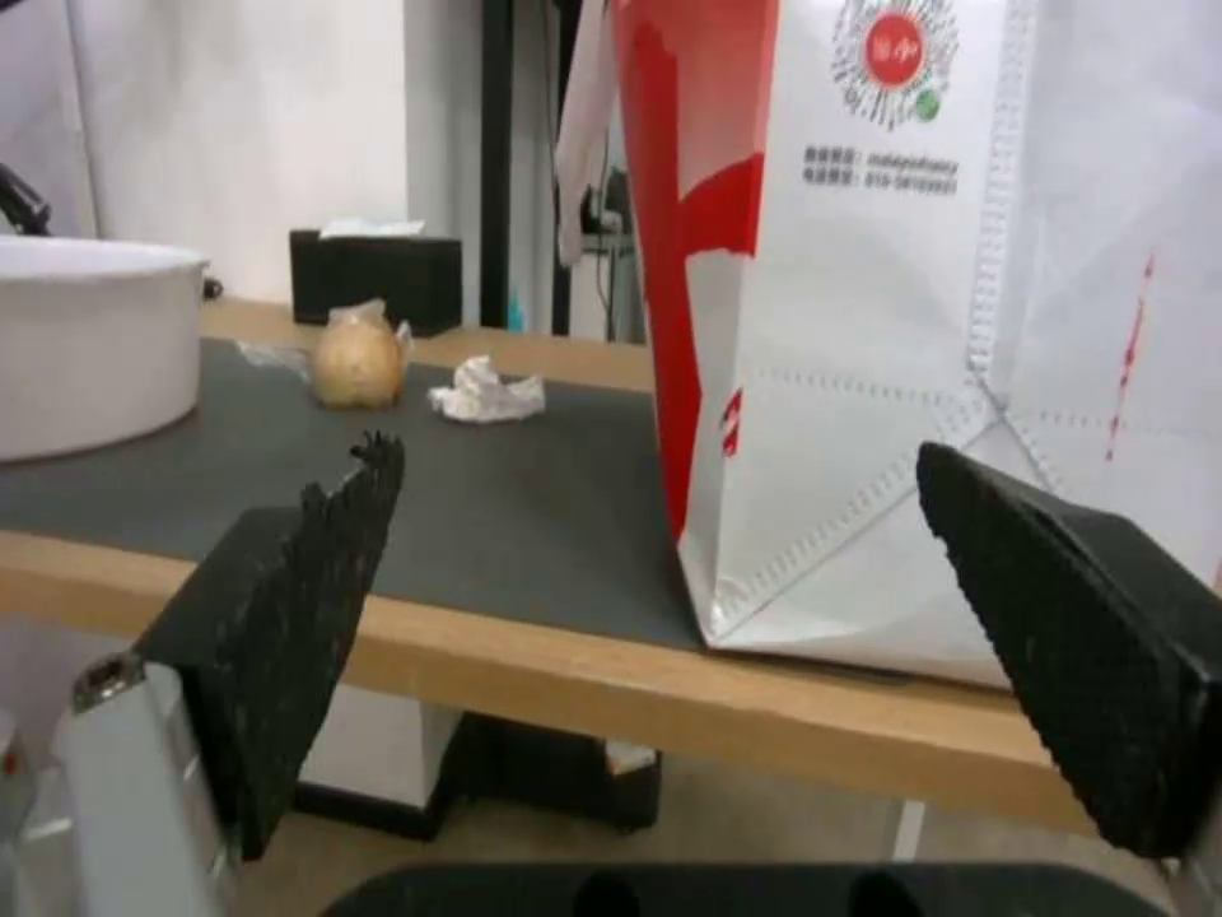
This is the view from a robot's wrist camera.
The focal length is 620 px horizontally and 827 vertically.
From this photo, how wide is the knotted beige-filled bag at column 358, row 361?
A: 27.7 centimetres
B: 12.3 centimetres
C: 18.5 centimetres
D: 8.2 centimetres
Answer: D
Quick check: how far is the knotted beige-filled bag at column 358, row 361 from the crumpled tissue at column 488, row 391?
A: 21.3 centimetres
B: 11.6 centimetres
Answer: B
depth of the dark grey mat at column 511, row 497
A: 40.8 centimetres
B: 82.4 centimetres
C: 10.0 centimetres
D: 20.2 centimetres
Answer: A
